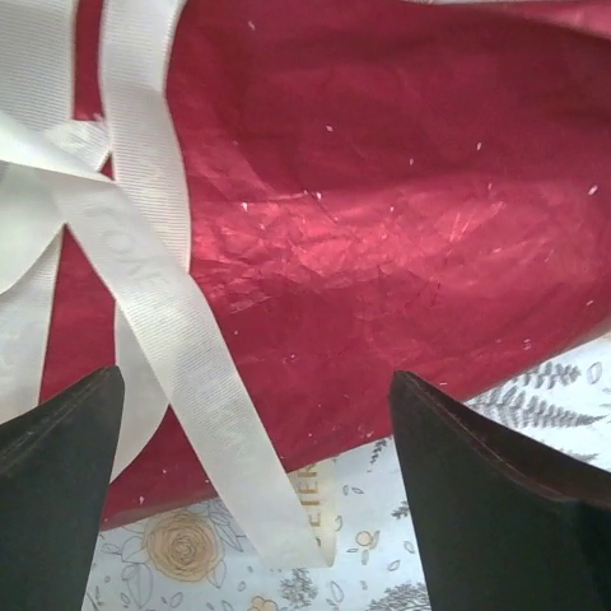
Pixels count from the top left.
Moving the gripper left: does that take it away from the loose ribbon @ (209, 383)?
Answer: Nope
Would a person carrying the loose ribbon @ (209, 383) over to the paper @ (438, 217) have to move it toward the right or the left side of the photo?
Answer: Right
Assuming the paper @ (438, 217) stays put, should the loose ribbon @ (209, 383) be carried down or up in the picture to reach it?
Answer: Up
